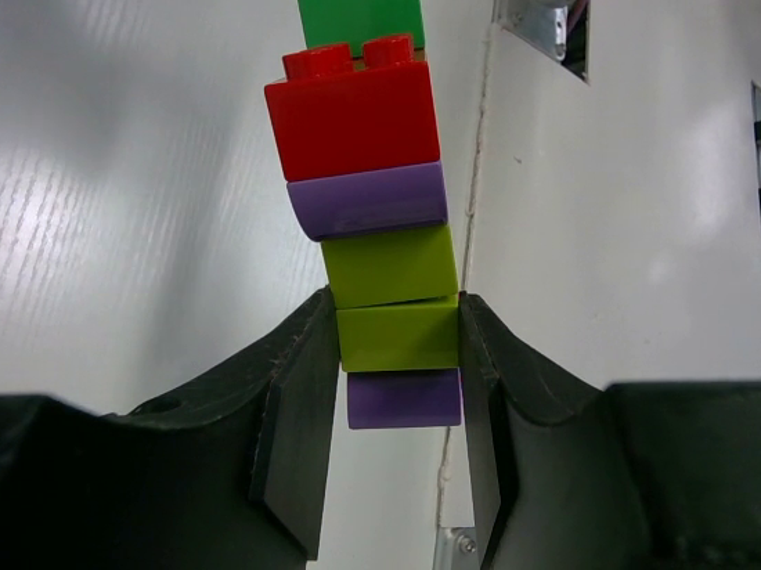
Straight-line distance, the lime brick at pixel (411, 335) to the purple lego at pixel (401, 197): 4.3 centimetres.
Measured end to end, the purple lego at pixel (401, 197) is approximately 3.1 centimetres.
From the lens, the lime brick at pixel (411, 335) is about 13.9 centimetres away.
From the lens, the purple lego at pixel (401, 197) is about 11.2 centimetres away.
